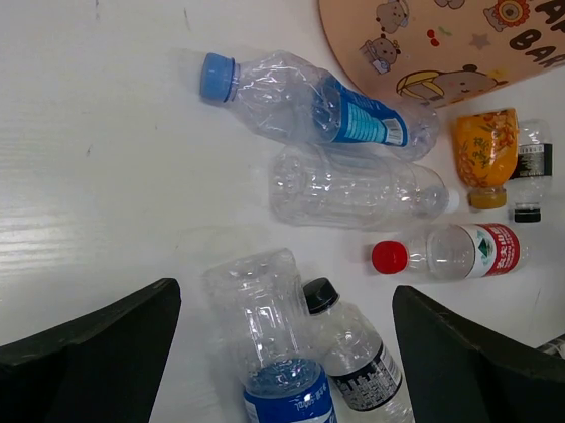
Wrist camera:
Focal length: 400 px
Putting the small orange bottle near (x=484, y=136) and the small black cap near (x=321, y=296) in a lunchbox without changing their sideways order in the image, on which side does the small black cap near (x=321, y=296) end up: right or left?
left
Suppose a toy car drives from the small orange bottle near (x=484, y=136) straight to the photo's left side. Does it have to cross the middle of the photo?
yes
